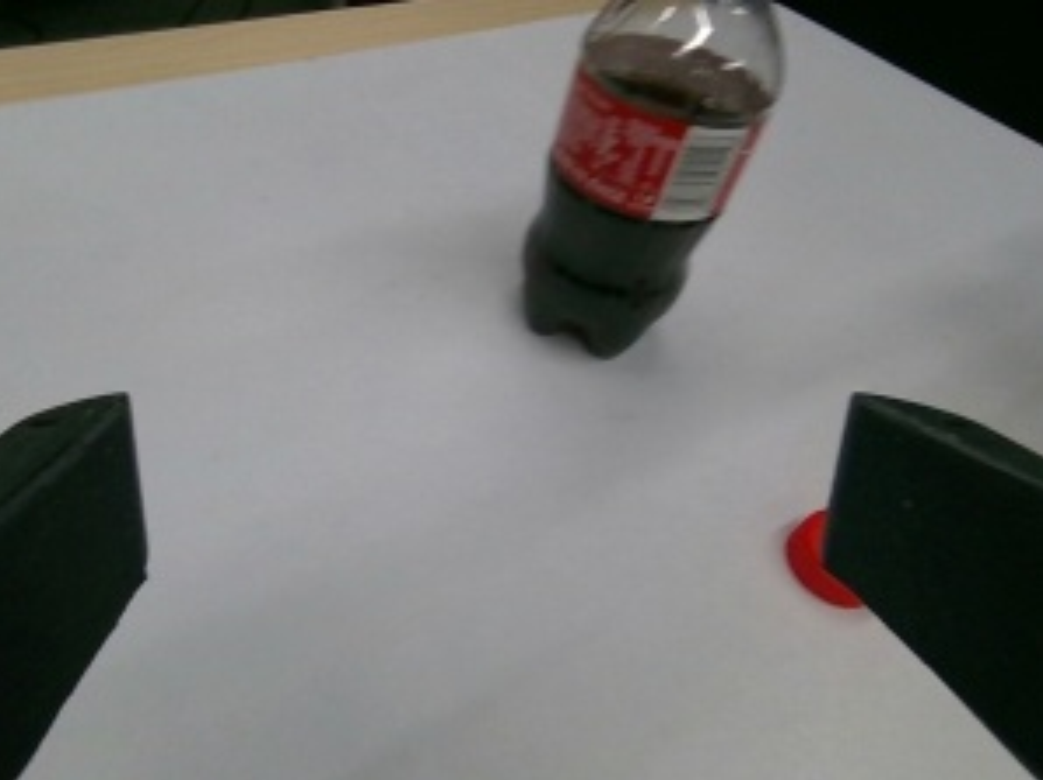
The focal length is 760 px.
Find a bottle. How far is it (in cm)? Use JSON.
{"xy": [677, 78], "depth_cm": 21.5}
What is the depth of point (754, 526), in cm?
24.7
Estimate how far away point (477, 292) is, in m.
0.303
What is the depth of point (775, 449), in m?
0.271
